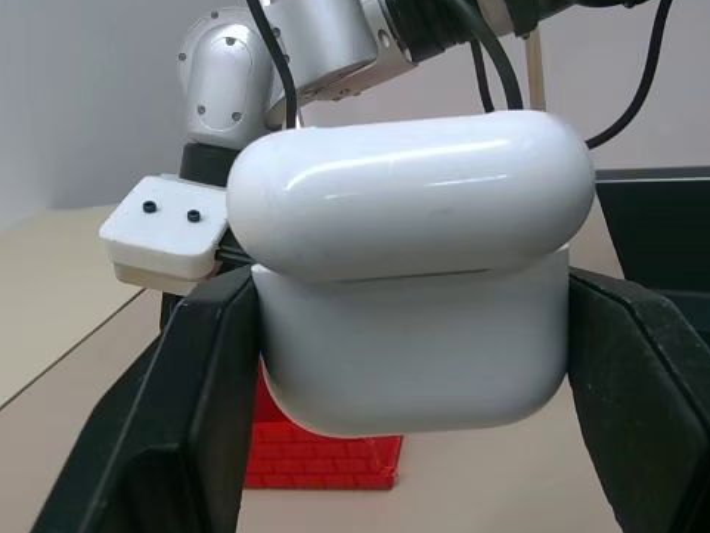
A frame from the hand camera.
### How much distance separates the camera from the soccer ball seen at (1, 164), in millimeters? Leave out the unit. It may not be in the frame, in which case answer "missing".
missing

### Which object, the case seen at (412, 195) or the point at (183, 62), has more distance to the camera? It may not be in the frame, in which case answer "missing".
point at (183, 62)

